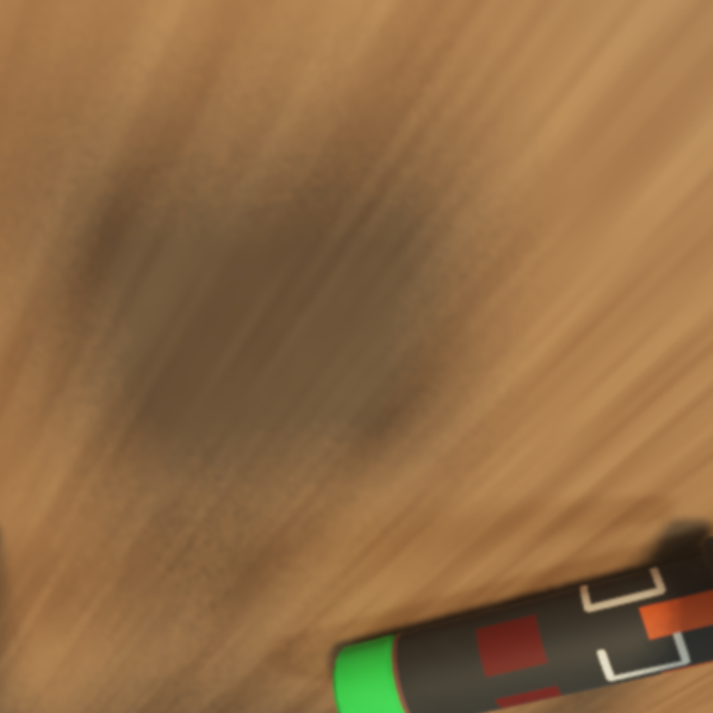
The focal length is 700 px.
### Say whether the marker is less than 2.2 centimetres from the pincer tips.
no

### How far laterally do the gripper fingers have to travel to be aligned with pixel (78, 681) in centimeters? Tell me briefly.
5 centimetres to the left to line up with pixel (78, 681).

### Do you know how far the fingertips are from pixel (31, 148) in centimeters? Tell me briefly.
Around 5 centimetres to pixel (31, 148).

